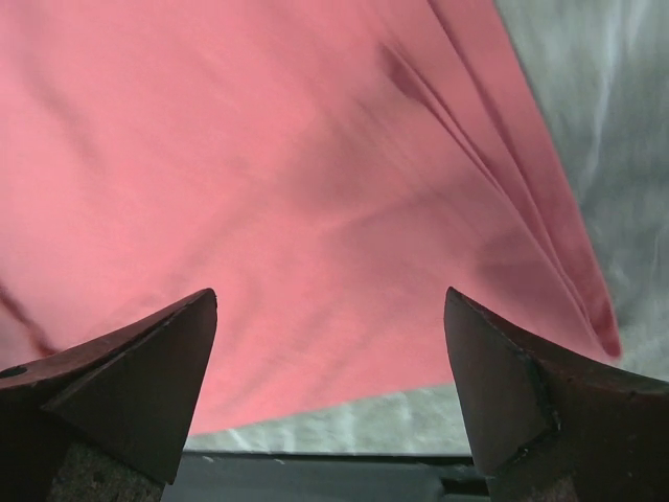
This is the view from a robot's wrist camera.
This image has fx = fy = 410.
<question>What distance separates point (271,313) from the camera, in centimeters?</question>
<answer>Approximately 22.3 centimeters</answer>
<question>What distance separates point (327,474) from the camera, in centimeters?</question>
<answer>Approximately 27.1 centimeters</answer>
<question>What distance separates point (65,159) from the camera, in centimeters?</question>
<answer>Approximately 23.1 centimeters</answer>
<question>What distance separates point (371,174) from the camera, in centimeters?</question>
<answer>Approximately 16.3 centimeters</answer>
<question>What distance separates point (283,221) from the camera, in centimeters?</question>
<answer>Approximately 19.1 centimeters</answer>
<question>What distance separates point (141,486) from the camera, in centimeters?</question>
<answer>Approximately 9.5 centimeters</answer>
